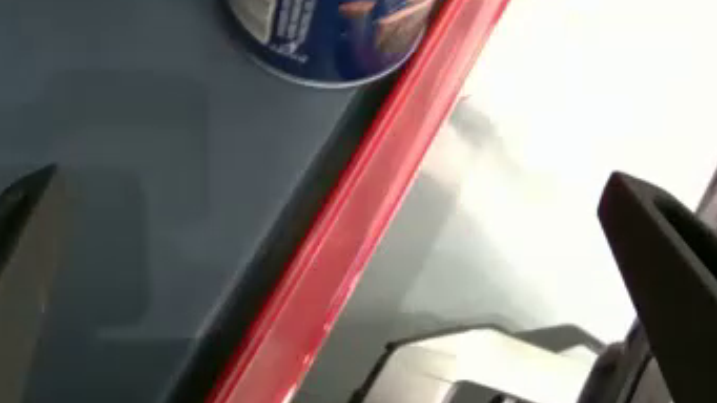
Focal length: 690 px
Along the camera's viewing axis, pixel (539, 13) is 144cm out.
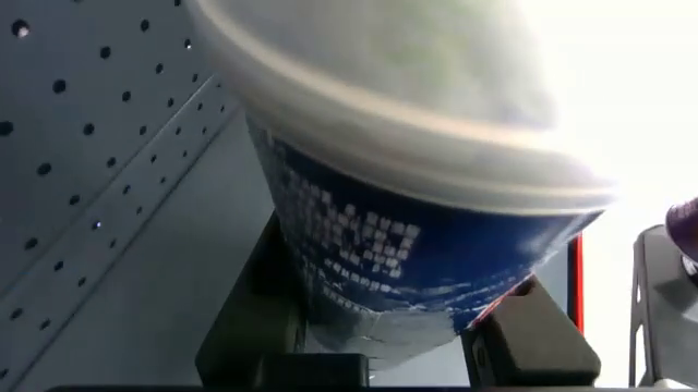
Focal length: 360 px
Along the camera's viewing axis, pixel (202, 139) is 27cm out.
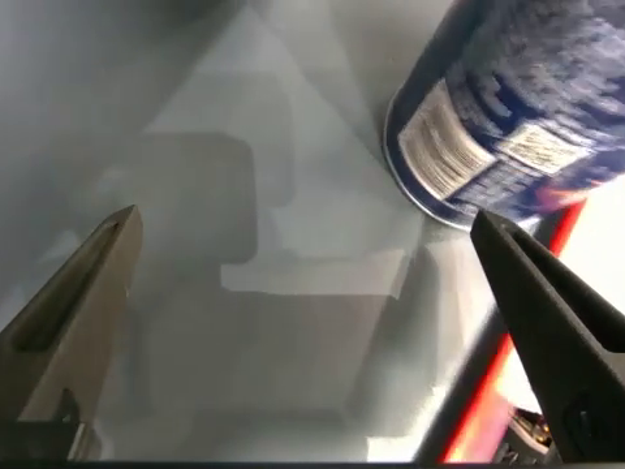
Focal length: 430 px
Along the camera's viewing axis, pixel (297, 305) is 14cm out.
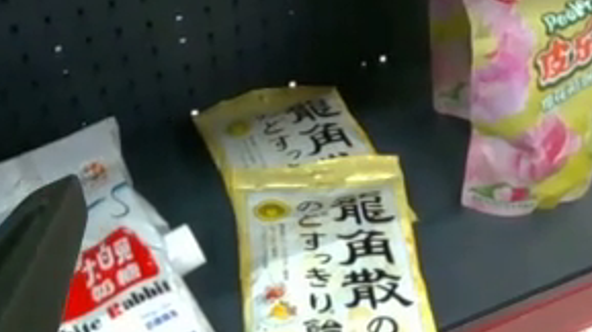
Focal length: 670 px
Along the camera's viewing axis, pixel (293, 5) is 60cm out.
